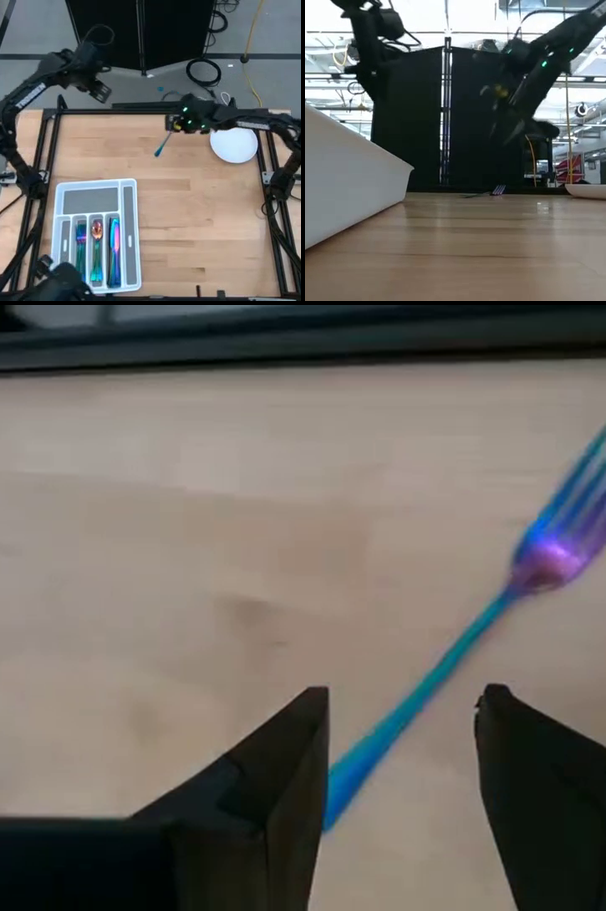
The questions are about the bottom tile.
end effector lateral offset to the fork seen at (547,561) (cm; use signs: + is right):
6.2
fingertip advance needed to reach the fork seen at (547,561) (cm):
9.7
